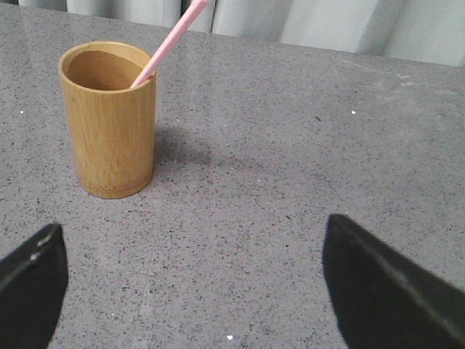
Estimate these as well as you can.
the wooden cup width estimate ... 75 millimetres
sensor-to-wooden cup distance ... 340 millimetres
